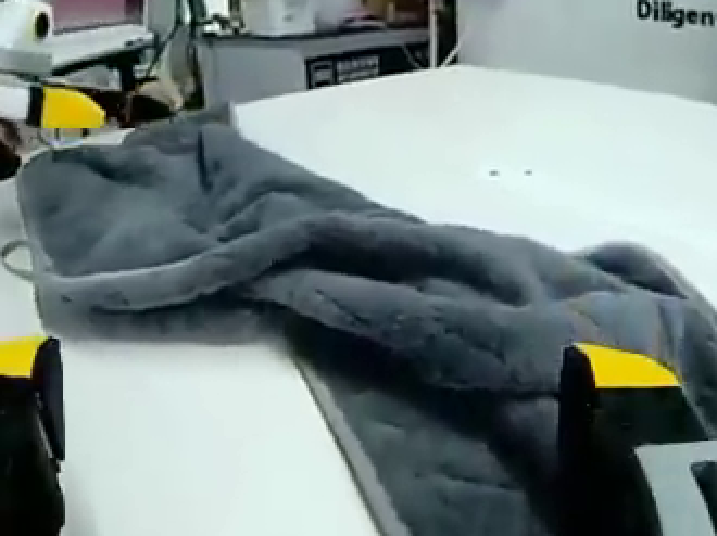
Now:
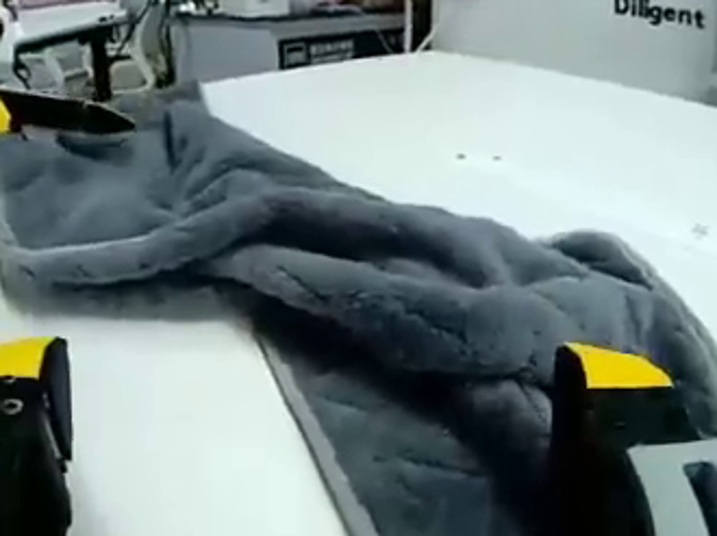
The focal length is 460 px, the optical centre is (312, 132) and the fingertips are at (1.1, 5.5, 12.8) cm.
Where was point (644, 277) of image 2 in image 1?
[677, 288]
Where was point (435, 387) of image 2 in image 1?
[473, 404]
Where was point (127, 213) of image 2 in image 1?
[163, 238]
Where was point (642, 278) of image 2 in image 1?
[675, 289]
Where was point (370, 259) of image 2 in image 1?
[407, 280]
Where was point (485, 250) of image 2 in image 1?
[521, 268]
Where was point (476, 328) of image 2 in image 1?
[513, 346]
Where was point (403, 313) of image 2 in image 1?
[441, 333]
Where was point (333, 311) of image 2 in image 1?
[372, 332]
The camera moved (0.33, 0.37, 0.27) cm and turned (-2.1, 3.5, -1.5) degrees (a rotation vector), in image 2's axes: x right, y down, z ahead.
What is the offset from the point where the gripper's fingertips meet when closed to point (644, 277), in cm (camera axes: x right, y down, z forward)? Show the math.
Same point in image 1: (677, 288)
Lens distortion: too large to triangulate
Estimated depth ~ 19.7 cm
Right of the camera ~ 18.4 cm
Down from the camera ~ 8.1 cm
From the fingertips = (right, down, depth) - fingertips = (18.4, 8.1, 19.7) - (1.1, 5.5, 12.8) = (17.3, 2.6, 6.9) cm
Between the fingers? no
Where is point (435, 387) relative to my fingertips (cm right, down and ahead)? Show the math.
Same point in image 1: (473, 404)
Lens distortion: too large to triangulate
Estimated depth ~ 14.9 cm
Right of the camera ~ 4.6 cm
Down from the camera ~ 9.6 cm
From the fingertips = (right, down, depth) - fingertips = (4.6, 9.6, 14.9) - (1.1, 5.5, 12.8) = (3.5, 4.1, 2.1) cm
Between the fingers? no
